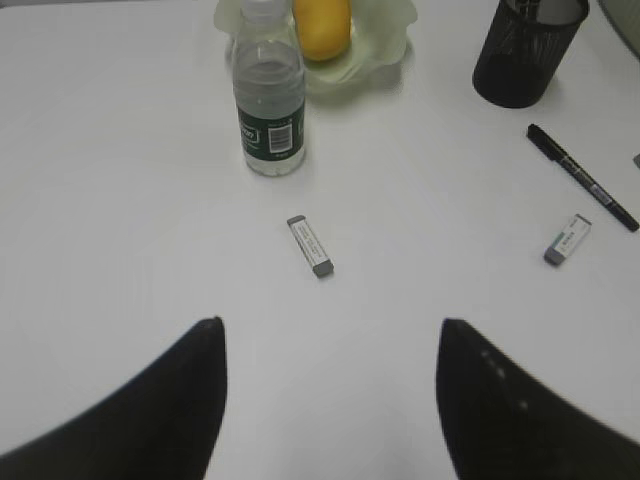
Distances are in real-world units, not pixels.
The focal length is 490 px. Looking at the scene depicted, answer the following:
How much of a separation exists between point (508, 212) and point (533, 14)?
0.203 metres

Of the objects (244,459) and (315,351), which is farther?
(315,351)

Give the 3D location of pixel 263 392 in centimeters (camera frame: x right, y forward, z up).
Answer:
(-4.1, 35.7, -12.3)

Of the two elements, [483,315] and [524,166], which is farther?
[524,166]

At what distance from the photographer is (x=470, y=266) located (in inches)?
16.50

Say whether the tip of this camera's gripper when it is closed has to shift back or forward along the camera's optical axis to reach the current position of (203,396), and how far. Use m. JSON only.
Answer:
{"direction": "back", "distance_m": 0.020}

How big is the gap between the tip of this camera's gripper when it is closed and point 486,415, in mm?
42

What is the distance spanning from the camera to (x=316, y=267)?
40.3cm

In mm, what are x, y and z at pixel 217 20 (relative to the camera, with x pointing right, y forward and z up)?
(-107, 517, 211)

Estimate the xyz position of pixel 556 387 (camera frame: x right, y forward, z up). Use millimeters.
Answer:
(174, 366, -122)

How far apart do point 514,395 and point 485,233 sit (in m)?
0.373

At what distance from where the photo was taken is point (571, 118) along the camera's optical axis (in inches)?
20.38

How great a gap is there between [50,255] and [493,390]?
415 mm

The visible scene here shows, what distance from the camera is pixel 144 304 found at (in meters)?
0.392

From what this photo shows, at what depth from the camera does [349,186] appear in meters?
0.461

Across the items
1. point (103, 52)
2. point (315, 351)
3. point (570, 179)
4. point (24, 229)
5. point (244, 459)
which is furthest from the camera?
point (103, 52)

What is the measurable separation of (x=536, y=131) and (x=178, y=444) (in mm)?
490

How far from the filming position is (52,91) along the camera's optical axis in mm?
517

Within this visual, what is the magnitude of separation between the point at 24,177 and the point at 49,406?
218 mm

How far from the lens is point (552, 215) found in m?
0.451

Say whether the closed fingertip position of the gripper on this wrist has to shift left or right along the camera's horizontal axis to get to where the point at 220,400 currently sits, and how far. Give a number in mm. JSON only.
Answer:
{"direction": "left", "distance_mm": 25}

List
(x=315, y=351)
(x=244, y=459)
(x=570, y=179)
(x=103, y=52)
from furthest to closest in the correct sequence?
1. (x=103, y=52)
2. (x=570, y=179)
3. (x=315, y=351)
4. (x=244, y=459)

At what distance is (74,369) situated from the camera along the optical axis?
1.190 ft

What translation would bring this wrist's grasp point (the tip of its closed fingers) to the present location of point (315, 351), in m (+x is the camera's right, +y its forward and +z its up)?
(-0.006, 0.254, -0.067)

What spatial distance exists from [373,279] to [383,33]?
298mm

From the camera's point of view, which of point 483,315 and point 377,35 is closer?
point 483,315

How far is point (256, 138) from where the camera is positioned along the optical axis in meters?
0.421
